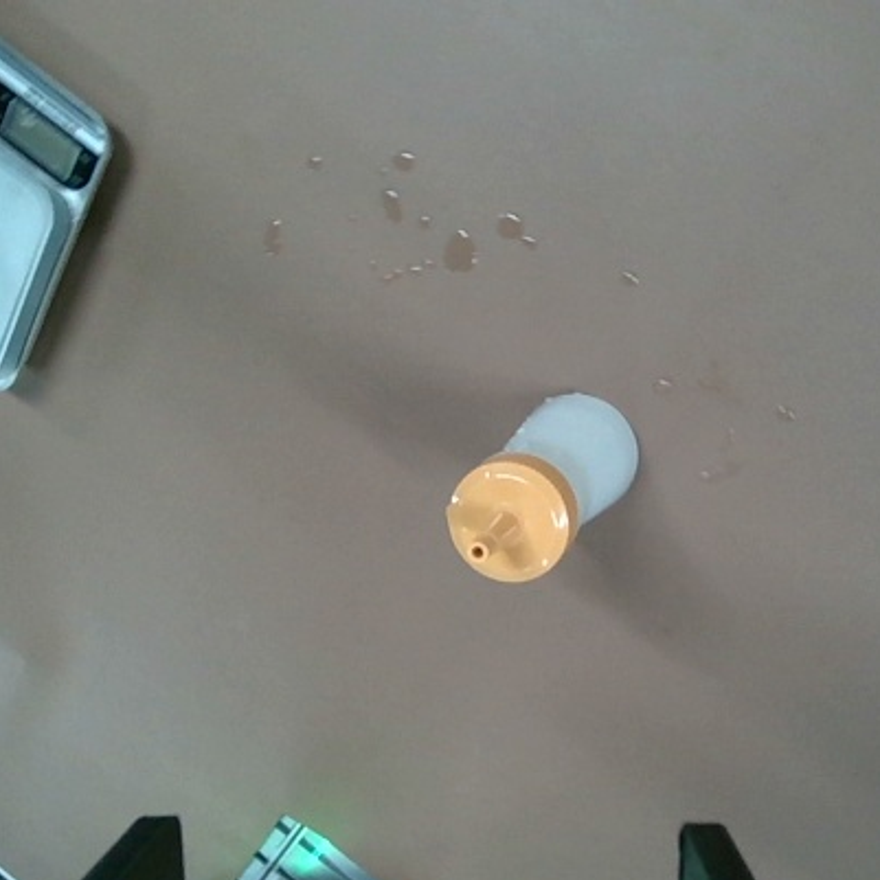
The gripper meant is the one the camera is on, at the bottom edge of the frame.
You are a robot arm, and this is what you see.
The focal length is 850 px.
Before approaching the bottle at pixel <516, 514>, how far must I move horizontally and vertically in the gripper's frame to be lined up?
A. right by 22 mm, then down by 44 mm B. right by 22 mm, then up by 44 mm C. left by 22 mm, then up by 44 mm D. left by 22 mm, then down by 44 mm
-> B
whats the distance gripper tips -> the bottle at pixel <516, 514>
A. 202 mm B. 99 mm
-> A
